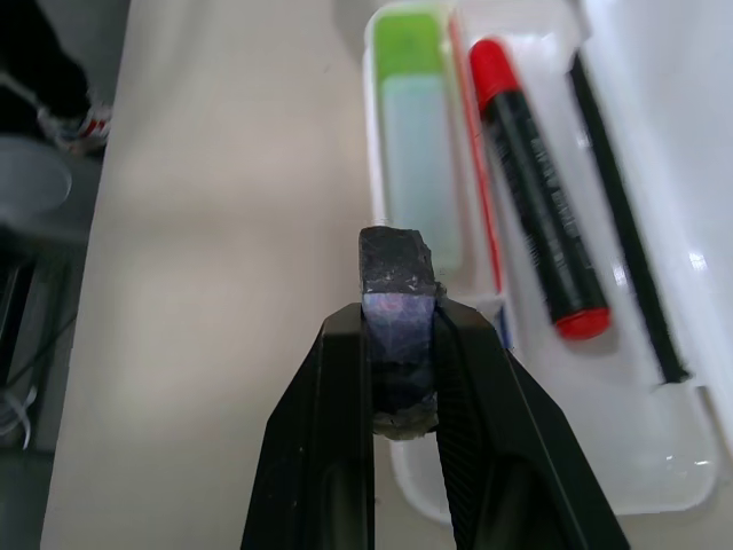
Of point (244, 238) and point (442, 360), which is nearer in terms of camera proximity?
point (442, 360)

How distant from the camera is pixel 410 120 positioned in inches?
7.21

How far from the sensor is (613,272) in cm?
15.8

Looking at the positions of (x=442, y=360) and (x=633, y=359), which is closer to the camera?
(x=442, y=360)

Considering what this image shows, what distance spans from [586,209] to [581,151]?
0.084 feet

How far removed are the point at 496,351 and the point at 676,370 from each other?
10.5 cm

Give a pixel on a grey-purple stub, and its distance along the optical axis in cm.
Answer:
(394, 301), 8.7 cm

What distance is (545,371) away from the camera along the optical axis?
14.8 centimetres

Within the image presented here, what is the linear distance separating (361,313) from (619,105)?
0.152 meters

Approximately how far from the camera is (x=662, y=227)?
0.157m

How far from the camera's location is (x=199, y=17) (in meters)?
0.225

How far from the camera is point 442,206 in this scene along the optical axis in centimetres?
17.0

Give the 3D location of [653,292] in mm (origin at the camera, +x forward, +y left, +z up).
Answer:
(151, -99, -6)

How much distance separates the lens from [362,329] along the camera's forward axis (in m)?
0.081

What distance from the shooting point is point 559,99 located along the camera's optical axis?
0.189 metres

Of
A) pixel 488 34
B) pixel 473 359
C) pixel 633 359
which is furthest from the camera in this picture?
pixel 488 34

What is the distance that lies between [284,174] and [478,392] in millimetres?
141

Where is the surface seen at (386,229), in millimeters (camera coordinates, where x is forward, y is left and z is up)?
(108, -6, 11)
